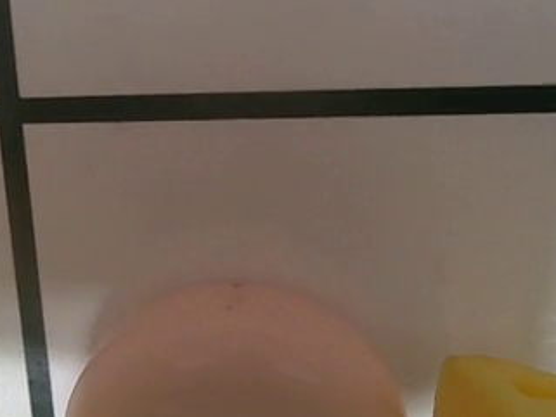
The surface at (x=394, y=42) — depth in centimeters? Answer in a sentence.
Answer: I'd estimate 9.4 cm.
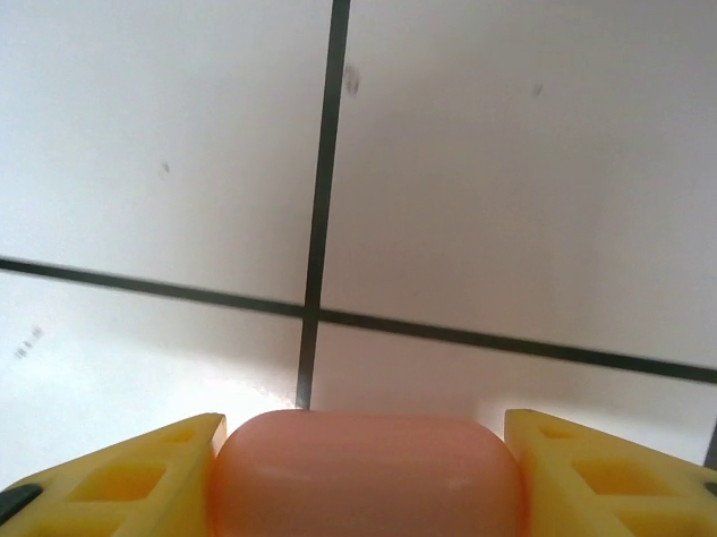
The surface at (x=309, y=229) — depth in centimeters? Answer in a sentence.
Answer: I'd estimate 10.9 cm.
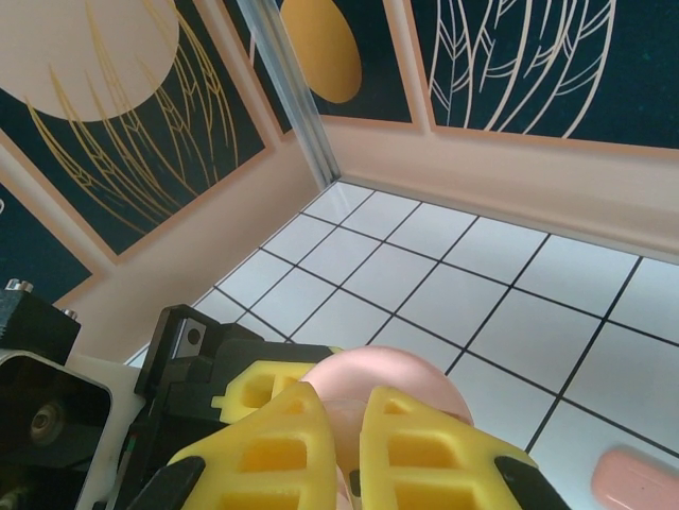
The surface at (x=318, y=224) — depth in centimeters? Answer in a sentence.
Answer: I'd estimate 71.3 cm.
